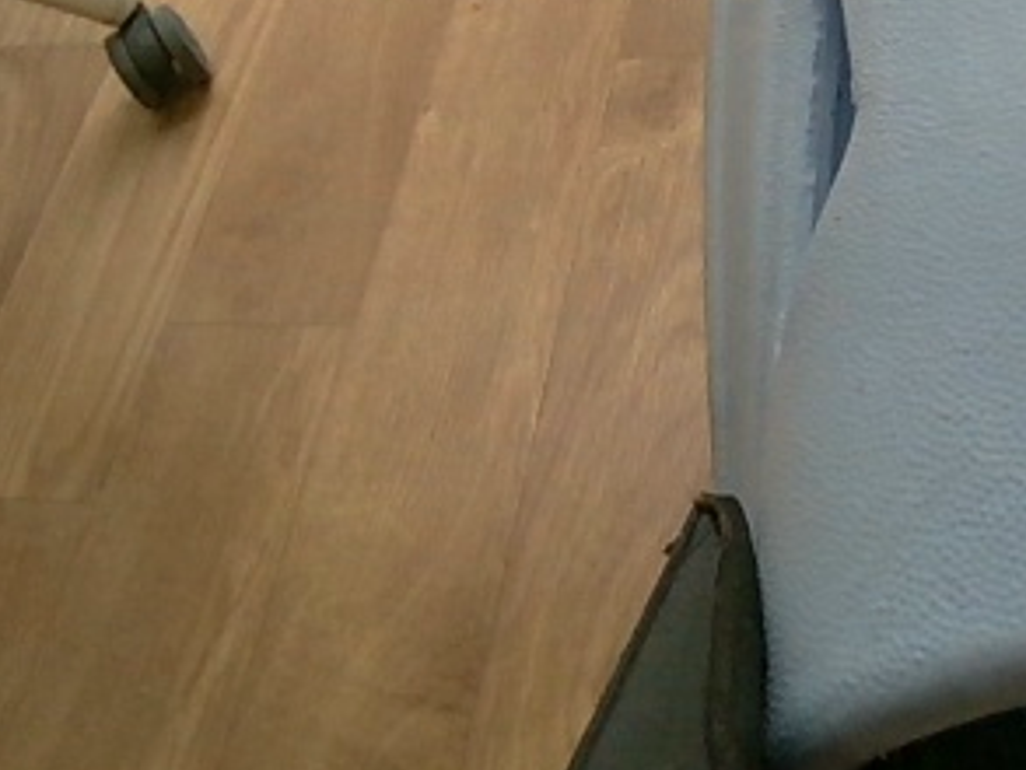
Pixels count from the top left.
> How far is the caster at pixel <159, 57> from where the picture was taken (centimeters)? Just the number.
80.2
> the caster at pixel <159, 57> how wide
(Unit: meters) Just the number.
0.048
